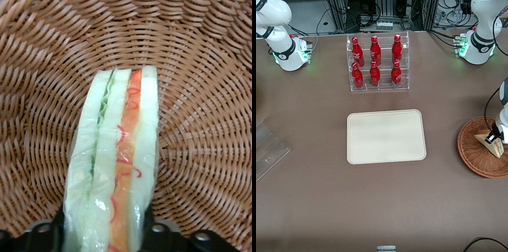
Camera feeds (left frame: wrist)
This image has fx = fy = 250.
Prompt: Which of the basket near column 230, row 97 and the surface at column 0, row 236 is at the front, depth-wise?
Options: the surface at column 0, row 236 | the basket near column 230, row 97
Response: the surface at column 0, row 236

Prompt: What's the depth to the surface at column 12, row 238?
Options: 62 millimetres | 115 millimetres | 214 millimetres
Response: 115 millimetres

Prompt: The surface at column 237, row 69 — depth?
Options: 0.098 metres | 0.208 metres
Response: 0.208 metres

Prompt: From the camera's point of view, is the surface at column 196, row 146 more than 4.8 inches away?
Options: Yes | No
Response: Yes

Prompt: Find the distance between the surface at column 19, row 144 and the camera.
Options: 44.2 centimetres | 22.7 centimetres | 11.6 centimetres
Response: 22.7 centimetres

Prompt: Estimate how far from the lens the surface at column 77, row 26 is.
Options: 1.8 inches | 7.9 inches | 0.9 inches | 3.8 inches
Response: 7.9 inches

